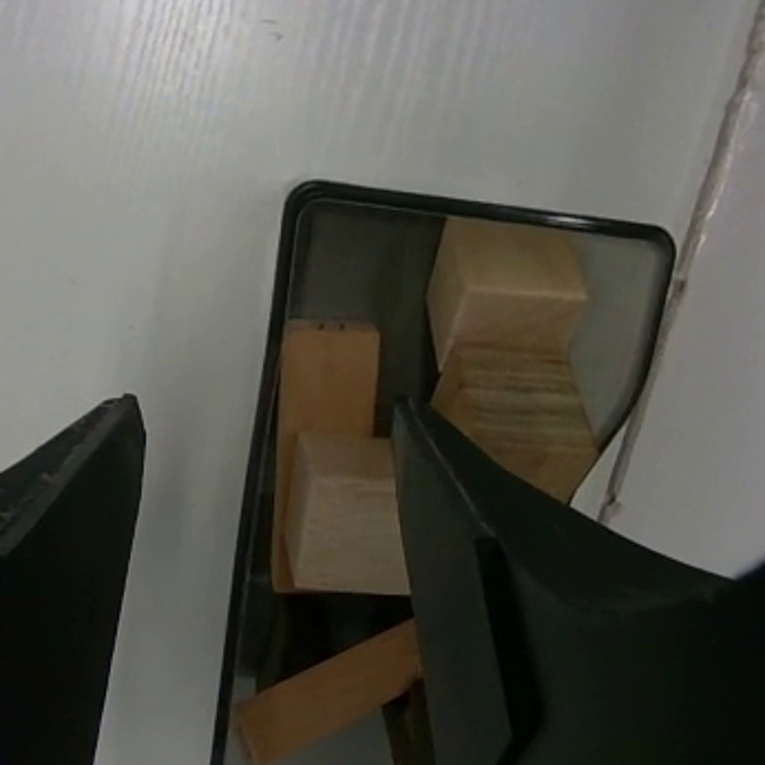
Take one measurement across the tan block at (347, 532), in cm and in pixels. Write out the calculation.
True size ≈ 3.7 cm
Endpoints: (347, 436), (347, 591)
Size in pixels = 591 - 436 = 155 px
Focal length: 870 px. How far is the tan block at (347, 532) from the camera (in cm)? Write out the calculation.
Distance from the camera = focal length × true size / size in pixels = 870 × 3.7 / 155 = 20.8 cm
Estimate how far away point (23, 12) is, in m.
0.217
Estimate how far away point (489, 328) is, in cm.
20.3
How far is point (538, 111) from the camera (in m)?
0.229
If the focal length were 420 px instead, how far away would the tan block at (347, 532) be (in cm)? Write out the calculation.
Distance from the camera = focal length × true size / size in pixels = 420 × 3.7 / 155 = 10.0 cm
